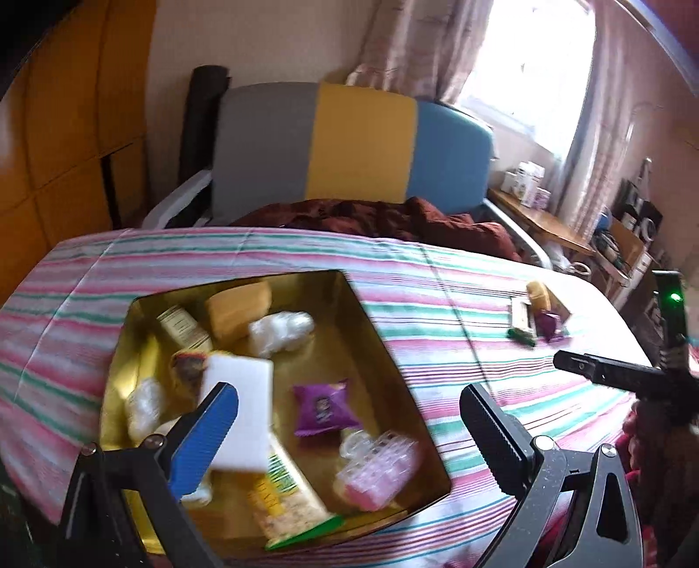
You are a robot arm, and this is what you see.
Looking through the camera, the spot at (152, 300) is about 26 cm away.
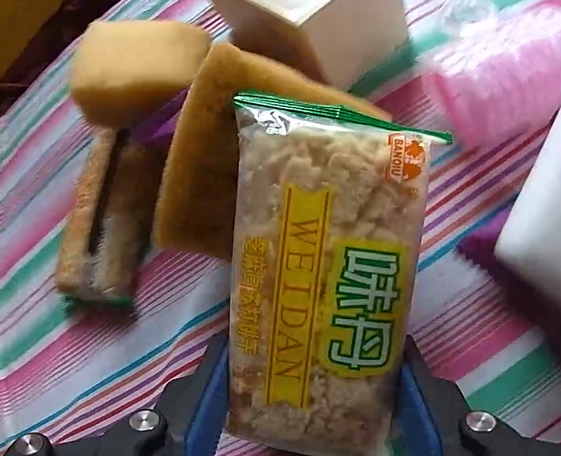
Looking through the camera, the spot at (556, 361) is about 10 cm away.
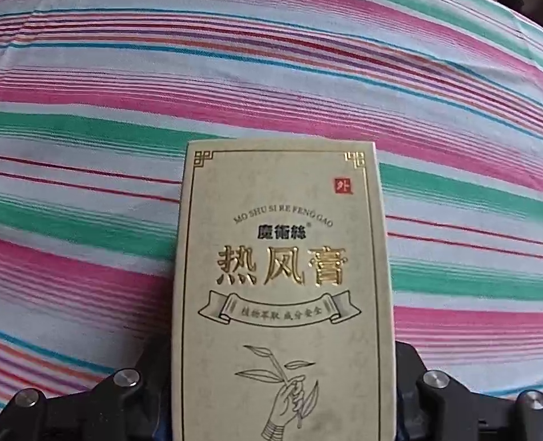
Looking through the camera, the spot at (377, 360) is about 7 cm away.
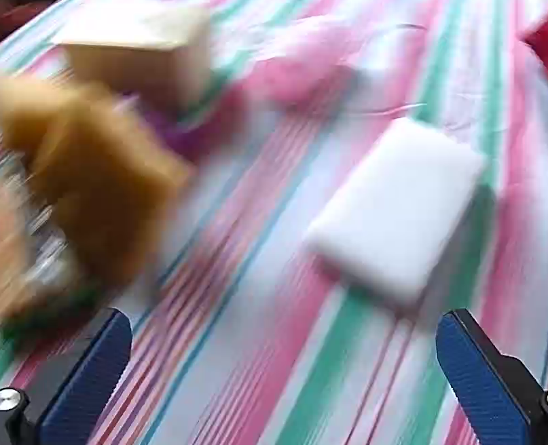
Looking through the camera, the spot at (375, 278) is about 17 cm away.
